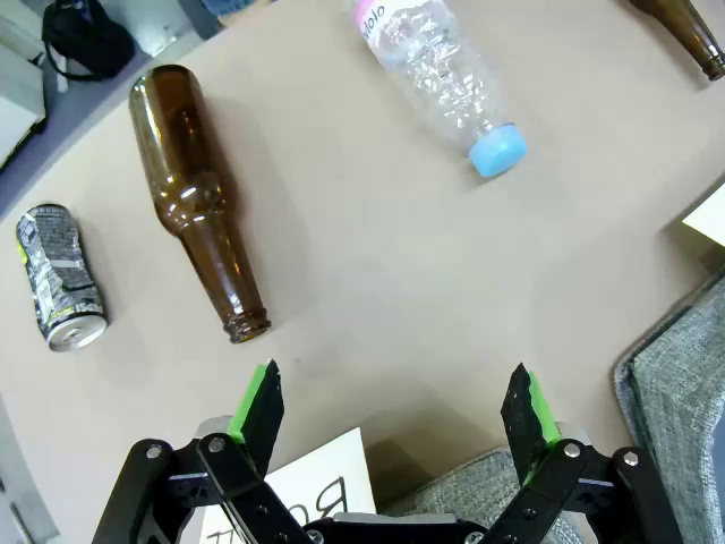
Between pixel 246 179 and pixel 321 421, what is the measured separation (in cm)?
14.5

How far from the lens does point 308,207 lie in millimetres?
229

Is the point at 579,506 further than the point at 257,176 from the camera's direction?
No

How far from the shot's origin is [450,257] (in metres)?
0.21

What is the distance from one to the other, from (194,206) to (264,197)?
4.6 cm

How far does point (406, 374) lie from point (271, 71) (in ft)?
0.68

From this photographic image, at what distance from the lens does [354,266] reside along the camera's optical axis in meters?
0.22

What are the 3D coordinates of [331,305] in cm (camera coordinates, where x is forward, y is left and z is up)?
(22.1, 1.2, -1.3)

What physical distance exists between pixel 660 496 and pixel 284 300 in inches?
7.71

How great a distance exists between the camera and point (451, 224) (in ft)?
0.71

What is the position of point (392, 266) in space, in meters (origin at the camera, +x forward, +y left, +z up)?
(0.219, -0.020, 0.008)

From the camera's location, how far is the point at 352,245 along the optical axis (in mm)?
224

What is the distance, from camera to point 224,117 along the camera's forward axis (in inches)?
9.47

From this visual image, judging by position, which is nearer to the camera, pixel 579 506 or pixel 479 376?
pixel 579 506

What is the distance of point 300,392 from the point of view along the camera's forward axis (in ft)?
0.71

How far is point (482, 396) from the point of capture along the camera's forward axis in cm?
20.3

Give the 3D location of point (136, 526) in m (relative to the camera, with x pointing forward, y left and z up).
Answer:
(0.066, 0.045, -0.051)

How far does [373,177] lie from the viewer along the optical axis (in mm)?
226

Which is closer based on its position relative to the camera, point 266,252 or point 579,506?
point 579,506

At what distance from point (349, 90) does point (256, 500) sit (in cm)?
22.9

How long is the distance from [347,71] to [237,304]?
0.16 m
